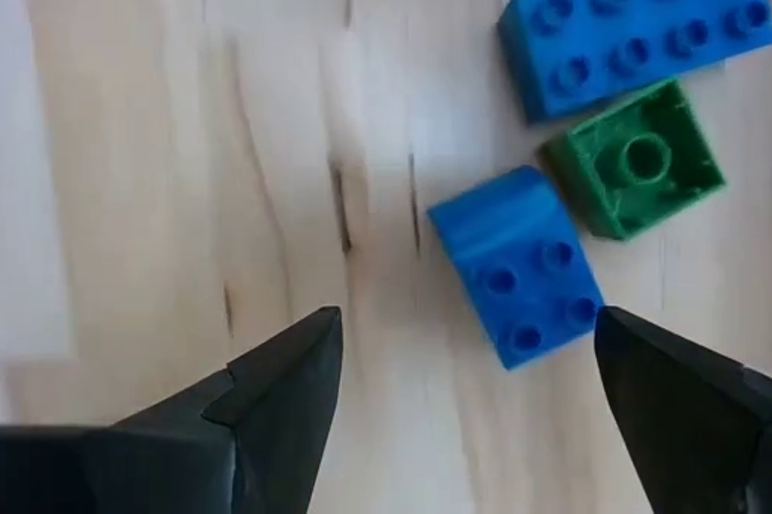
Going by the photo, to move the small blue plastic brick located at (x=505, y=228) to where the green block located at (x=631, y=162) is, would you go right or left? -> right
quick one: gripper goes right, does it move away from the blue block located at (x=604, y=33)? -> no
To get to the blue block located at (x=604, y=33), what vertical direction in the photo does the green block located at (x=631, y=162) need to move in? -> up
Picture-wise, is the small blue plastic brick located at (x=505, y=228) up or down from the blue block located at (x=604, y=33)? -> down
